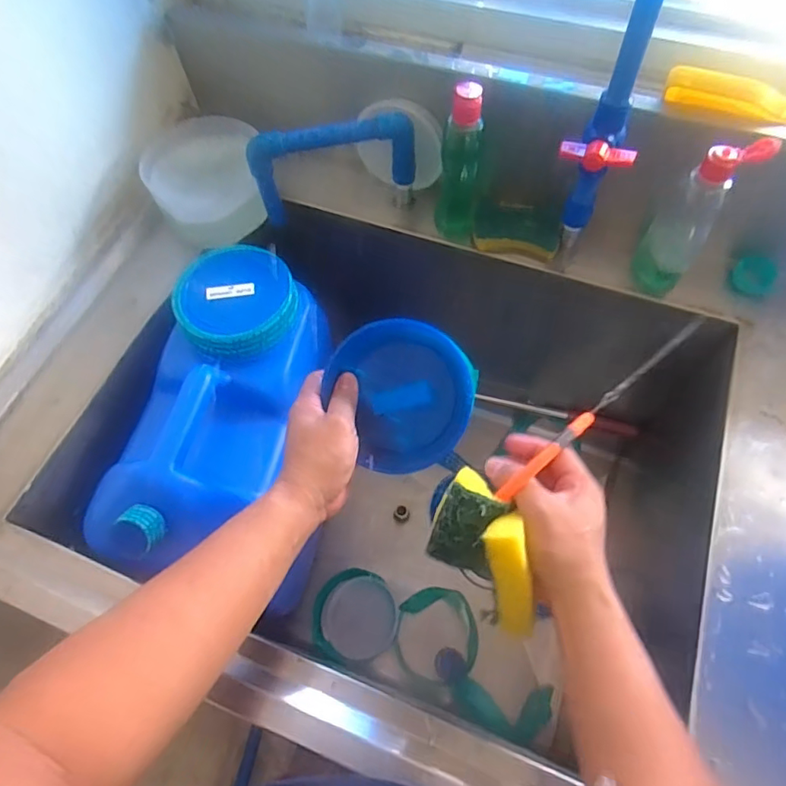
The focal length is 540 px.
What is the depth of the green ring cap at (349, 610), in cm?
79.8
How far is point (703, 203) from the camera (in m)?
0.52
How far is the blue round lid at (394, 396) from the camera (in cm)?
44.9
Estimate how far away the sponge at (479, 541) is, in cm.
39.3
